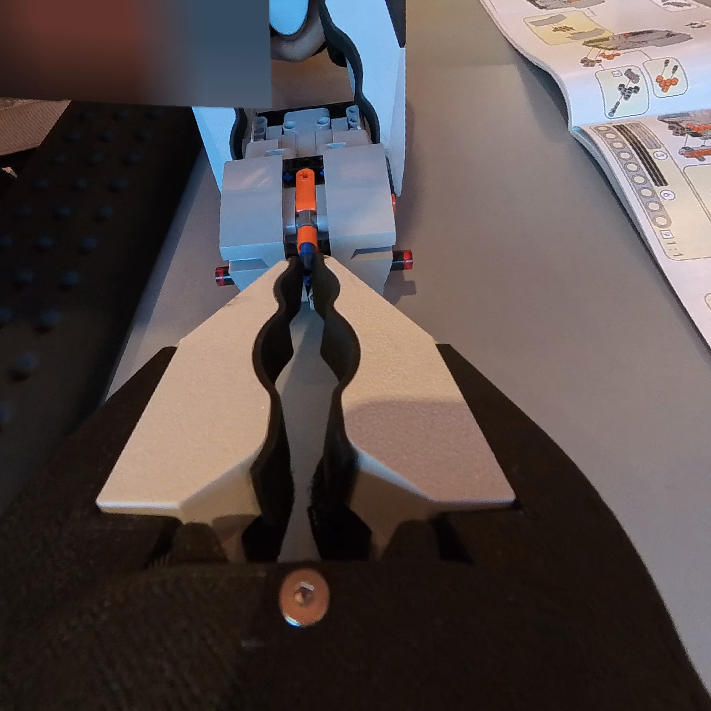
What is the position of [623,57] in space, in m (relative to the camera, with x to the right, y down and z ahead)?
(0.152, -0.173, 0.244)

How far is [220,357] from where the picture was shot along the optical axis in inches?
3.54

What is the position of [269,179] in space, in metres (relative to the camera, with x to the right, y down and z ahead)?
(-0.035, -0.069, 0.156)

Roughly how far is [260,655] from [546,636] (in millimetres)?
31

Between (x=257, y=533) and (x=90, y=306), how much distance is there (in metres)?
0.117

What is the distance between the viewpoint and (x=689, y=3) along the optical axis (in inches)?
11.42

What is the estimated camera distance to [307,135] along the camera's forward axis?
18.8 cm

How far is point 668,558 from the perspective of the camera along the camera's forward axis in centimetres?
15.1

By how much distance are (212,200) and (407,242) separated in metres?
0.113

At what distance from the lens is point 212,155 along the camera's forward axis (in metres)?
0.187

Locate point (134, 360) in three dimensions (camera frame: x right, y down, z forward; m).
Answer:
(-0.100, 0.001, 0.183)

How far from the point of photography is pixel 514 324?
0.187 meters

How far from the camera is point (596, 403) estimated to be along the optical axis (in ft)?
0.565

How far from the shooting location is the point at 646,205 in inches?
8.10

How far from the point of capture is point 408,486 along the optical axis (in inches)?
2.79
